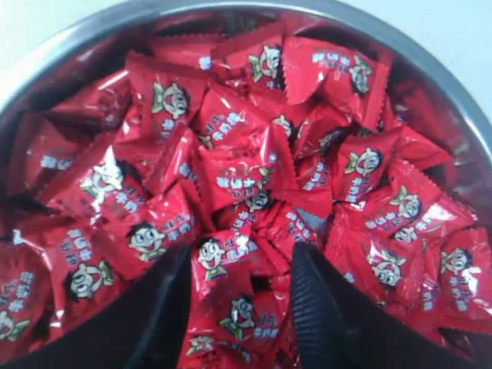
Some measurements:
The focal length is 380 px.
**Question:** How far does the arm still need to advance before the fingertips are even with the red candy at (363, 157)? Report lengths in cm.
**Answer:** 4.6 cm.

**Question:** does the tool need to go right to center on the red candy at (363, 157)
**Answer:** Yes.

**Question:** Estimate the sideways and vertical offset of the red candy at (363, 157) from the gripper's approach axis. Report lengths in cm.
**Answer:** Right by 5.0 cm, then up by 2.1 cm.

